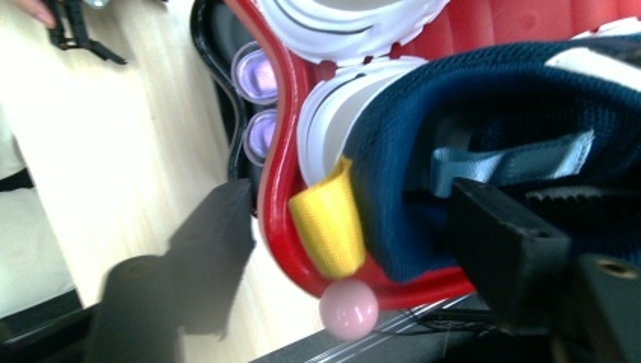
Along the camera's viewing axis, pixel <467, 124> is 5 inches out.
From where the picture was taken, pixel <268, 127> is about 14 inches away.
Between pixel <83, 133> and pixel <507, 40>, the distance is 18 inches.
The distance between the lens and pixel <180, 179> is 18 inches.
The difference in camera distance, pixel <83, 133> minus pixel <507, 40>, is 10 inches.
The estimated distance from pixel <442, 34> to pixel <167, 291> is 6 inches.
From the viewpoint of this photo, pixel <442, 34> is 6 inches away.
